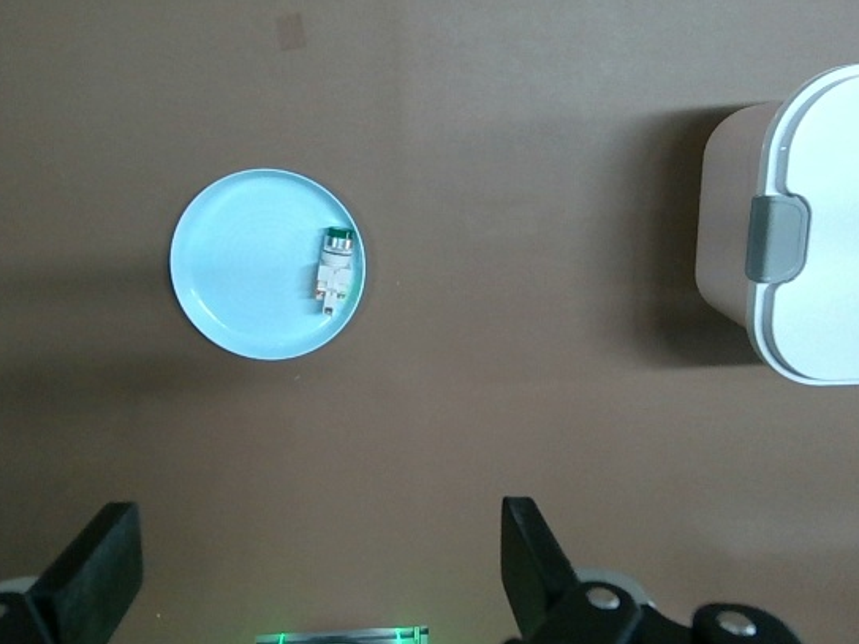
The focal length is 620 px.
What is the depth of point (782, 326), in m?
0.460
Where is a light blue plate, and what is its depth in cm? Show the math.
Position in the image: (239, 268)
Endpoints: (170, 265), (366, 265)
Size in pixels = 366 - 170 = 196 px
True size: about 18.7 cm
Depth = focal length * true size / size in pixels = 620 * 18.7 / 196 = 59.2 cm
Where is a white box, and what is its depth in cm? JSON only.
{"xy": [809, 228], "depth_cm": 44.3}
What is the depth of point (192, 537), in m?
0.665
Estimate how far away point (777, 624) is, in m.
0.096
